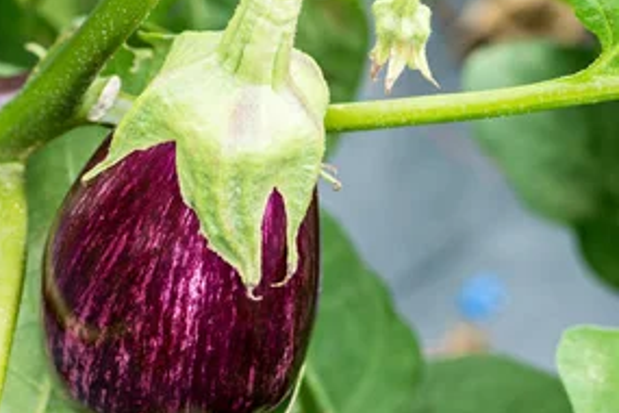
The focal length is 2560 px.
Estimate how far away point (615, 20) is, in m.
0.64
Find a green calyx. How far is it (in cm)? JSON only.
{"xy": [248, 92], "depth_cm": 55.6}
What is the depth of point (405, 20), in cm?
58.8
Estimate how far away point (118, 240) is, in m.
0.61
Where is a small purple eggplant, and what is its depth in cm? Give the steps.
Pixel: (170, 307)
Edges: (61, 209), (281, 403)
Span in pixels = sqrt((281 - 61)**2 + (403 - 209)**2) = 293 px
Actual span ~ 7.1 cm
Depth = focal length * actual span / span in pixels = 2560 * 7.1 / 293 = 62.0 cm
